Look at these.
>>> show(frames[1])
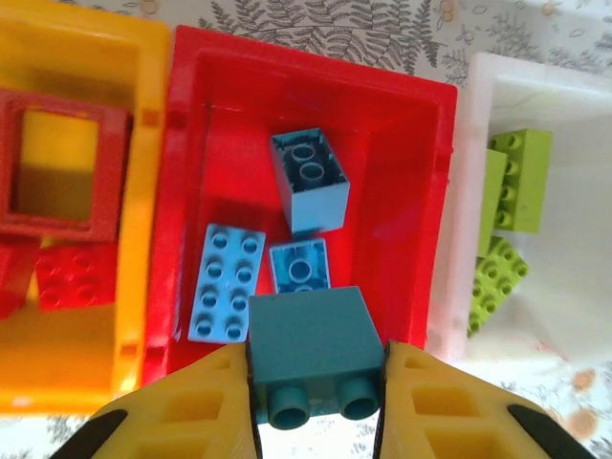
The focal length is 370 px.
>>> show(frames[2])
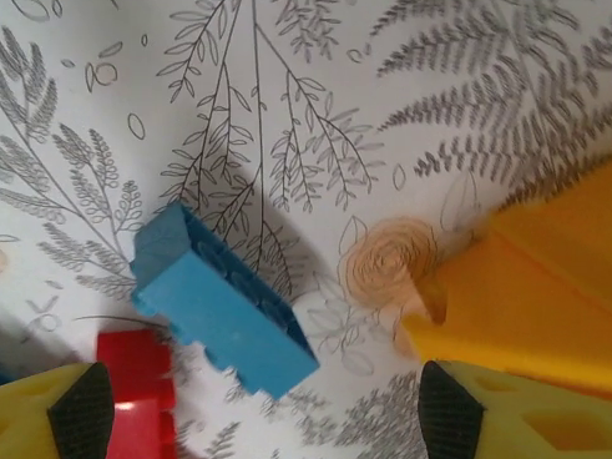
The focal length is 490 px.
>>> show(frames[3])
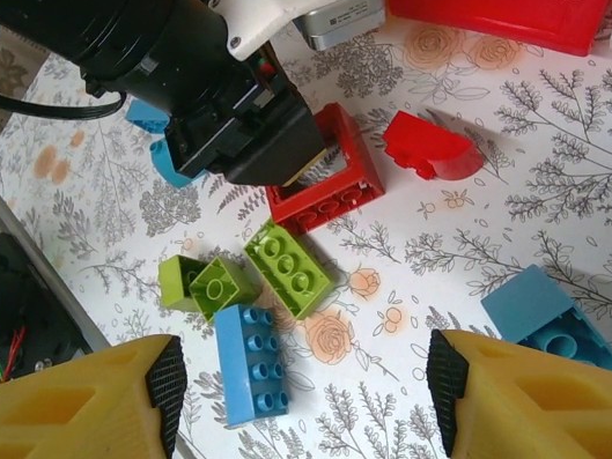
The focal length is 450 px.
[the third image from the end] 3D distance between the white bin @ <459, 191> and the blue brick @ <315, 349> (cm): 11
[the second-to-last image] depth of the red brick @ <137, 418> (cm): 15
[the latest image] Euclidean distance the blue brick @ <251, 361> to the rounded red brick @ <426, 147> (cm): 15
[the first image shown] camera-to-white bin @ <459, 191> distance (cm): 17
